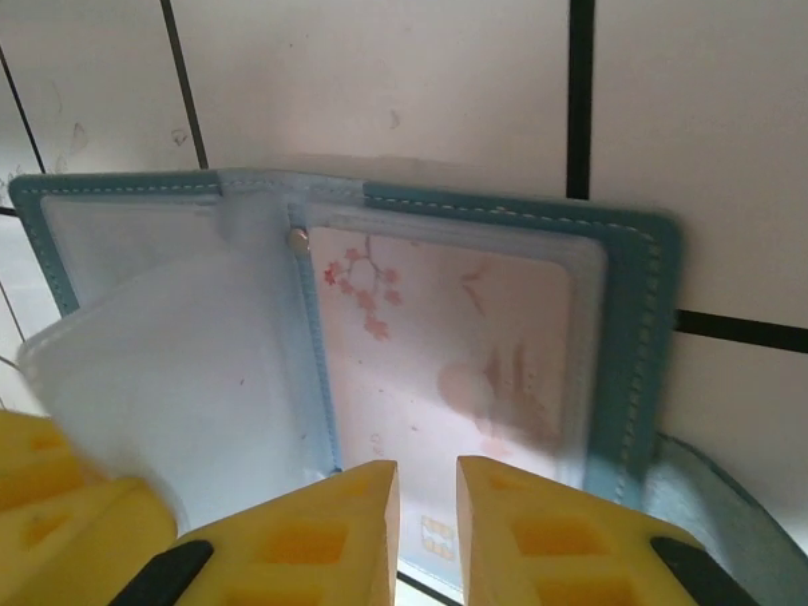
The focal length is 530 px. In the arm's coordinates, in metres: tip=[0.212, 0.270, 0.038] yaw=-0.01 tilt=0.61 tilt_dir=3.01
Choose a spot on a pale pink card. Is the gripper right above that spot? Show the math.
Pale pink card: pixel (456, 325)
Spot straight below the gripper: (488, 420)
Offset right in the image: about -0.007 m
Offset up in the image: about 0.020 m
Image right, in the arm's axes = (cos(yaw), sin(yaw)) = (cos(-0.01), sin(-0.01)) = (1.000, -0.010)
Image up, in the arm's axes = (-sin(yaw), cos(yaw)) = (0.010, 1.000)
Move = offset right * image right + offset up * image up = -0.007 * (1.000, -0.010) + 0.020 * (0.010, 1.000) = (-0.007, 0.020) m
Goal = tip + move = (0.212, 0.270) + (-0.007, 0.020) = (0.205, 0.290) m
Length of the move = sqrt((-0.007)^2 + 0.020^2) = 0.021 m
Lined up (within 0.02 m)? 0.021 >= 0.02, so no
